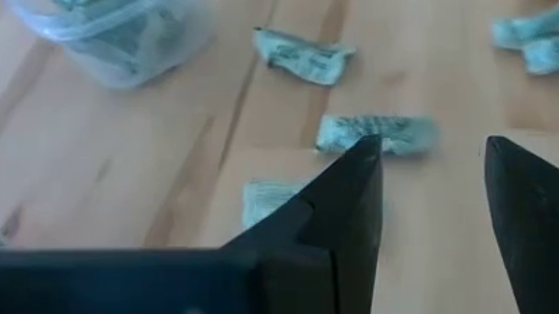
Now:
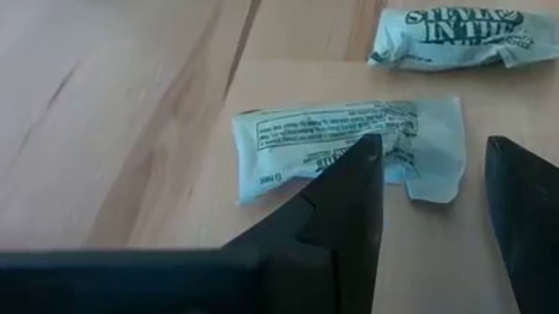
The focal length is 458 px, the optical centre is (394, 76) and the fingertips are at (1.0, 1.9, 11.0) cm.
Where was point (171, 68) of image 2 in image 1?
[182, 153]
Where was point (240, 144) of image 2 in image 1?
[245, 198]
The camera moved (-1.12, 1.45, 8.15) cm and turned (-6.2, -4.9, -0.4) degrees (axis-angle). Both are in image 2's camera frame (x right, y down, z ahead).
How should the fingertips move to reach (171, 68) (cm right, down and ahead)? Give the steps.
Same point in image 1: (182, 153)
Lens distortion: small
With the camera's turn undone = (182, 153) rotated by (6.2, 4.9, 0.4) degrees = (230, 100)
Shift in x = 230 − 171 = 59 px
Pixels from centre = 230 − 394 = -164 px
Depth = (focal length × move right − pixels from centre × move ahead) / shift = (458 × (-1.12) − (-164) × 8.15) / 59 = (-512.96 − (-1336.6)) / 59 = 823.64 / 59 = 14.0 cm
Right of the camera = (x − centre x) × depth / focal length = (171 − 394) × 14.0 / 458 = -6.8 cm
Down from the camera = (y − centre y) × depth / focal length = (68 − 76) × 14.0 / 458 = -0.2 cm
Offset = (right, down, depth) − fingertips = (-6.8, -0.2, 14.0) − (1.0, 1.9, 11.0) = (-7.8, -2.1, 3.0) cm
If I closed now, would that point be between the fingertips? no
